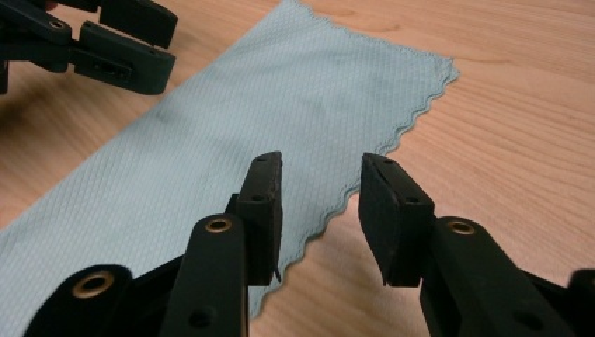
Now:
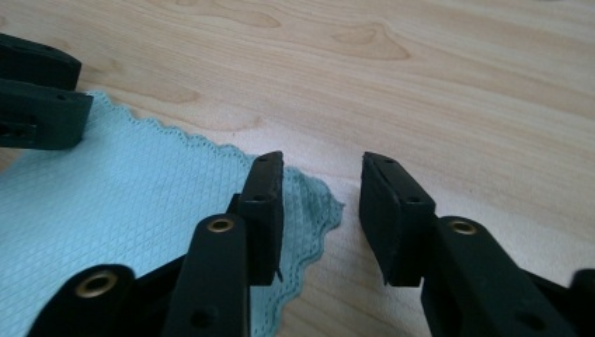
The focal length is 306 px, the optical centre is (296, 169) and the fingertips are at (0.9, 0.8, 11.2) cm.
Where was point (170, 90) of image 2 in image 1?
[334, 9]
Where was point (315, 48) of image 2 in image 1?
out of view
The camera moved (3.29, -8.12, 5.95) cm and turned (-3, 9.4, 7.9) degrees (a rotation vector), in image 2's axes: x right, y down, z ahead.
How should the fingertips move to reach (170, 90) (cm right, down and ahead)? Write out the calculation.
In image 1: (334, 9)
Lens distortion: small
Corrected for the turn = (334, 9) rotated by (3, -9.4, -7.9) degrees = (260, -12)
Shift in y = -12 - 90 = -102 px
Pixels from centre = -12 - 169 = -181 px
Depth = (focal length × move down - pixels from centre × move ahead) / shift = (306 × (-8.12) - (-181) × 5.95) / (-102) = (-2484.72 - (-1076.95)) / (-102) = -1407.77 / (-102) = 13.8 cm
Right of the camera = (x - centre x) × depth / focal length = (170 - 296) × 13.8 / 306 = -5.7 cm
Down from the camera = (y - centre y) × depth / focal length = (90 - 169) × 13.8 / 306 = -3.6 cm
From the fingertips = (right, down, depth) - fingertips = (-5.7, -3.6, 13.8) - (0.9, 0.8, 11.2) = (-6.6, -4.4, 2.6) cm
Between the fingers? no
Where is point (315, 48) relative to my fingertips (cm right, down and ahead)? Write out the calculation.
In image 1: out of view, so can't triangulate
Depth ≈ 14.8 cm
Right of the camera = (x - centre x) × depth / focal length = (315 - 296) × 14.8 / 306 = 0.9 cm
Down from the camera = (y - centre y) × depth / focal length = (48 - 169) × 14.8 / 306 = -5.9 cm
From the fingertips = (right, down, depth) - fingertips = (0.9, -5.9, 14.8) - (0.9, 0.8, 11.2) = (0.0, -6.7, 3.6) cm
Between the fingers? no
